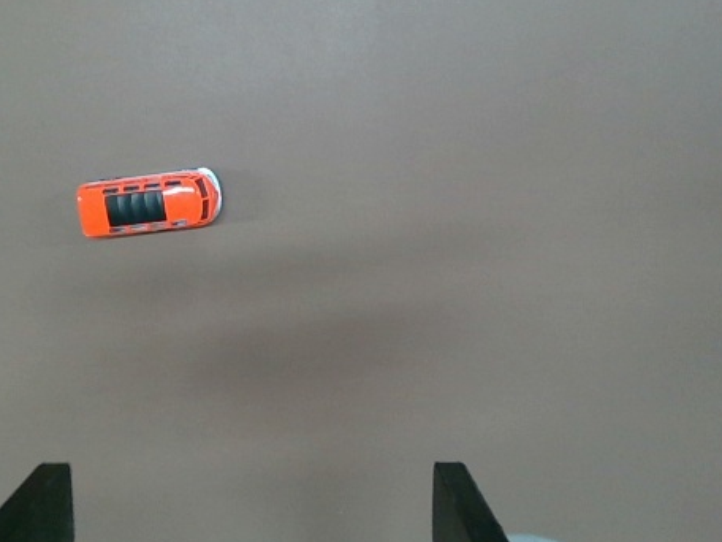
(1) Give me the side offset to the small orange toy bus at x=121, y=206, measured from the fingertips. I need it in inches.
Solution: left 5.5 inches
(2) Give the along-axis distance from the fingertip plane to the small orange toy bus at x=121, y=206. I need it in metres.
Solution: 0.376 metres
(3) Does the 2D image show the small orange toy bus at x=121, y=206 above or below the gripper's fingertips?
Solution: above
